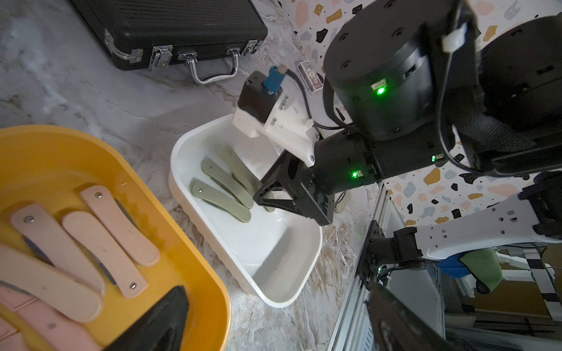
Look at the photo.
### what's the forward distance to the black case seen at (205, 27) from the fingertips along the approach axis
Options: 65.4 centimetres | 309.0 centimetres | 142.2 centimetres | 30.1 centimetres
30.1 centimetres

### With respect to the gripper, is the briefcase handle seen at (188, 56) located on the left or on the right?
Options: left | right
left

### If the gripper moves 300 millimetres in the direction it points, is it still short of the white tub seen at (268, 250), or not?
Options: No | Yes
No

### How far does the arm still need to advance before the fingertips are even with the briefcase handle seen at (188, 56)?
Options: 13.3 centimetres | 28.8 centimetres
28.8 centimetres

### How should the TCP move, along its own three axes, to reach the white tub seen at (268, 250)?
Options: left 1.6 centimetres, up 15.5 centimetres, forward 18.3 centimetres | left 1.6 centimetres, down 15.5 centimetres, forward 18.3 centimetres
left 1.6 centimetres, down 15.5 centimetres, forward 18.3 centimetres

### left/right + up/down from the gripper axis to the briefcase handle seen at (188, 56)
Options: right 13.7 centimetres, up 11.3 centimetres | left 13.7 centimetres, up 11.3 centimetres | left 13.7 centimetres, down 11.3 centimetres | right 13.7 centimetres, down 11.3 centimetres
left 13.7 centimetres, up 11.3 centimetres

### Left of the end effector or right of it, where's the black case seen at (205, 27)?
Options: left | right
left

